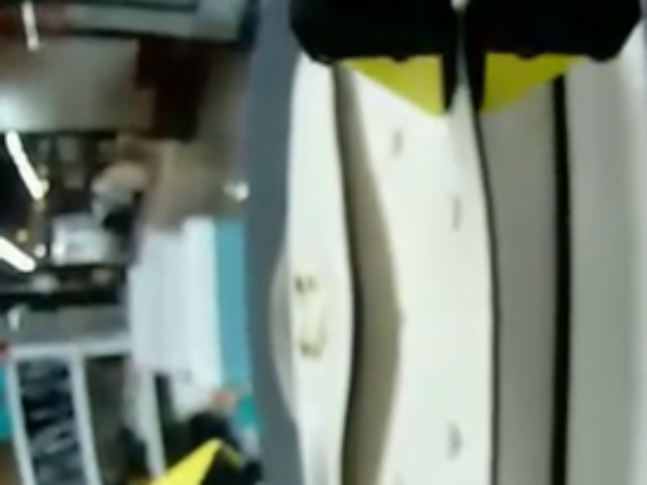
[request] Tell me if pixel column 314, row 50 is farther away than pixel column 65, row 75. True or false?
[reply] False.
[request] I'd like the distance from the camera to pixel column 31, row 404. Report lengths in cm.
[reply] 226.0
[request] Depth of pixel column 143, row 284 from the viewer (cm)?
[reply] 164.6
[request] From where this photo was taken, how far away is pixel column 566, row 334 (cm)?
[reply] 13.4
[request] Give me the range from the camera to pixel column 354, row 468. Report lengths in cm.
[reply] 14.6
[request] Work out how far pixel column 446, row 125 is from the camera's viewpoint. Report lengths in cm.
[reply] 11.4
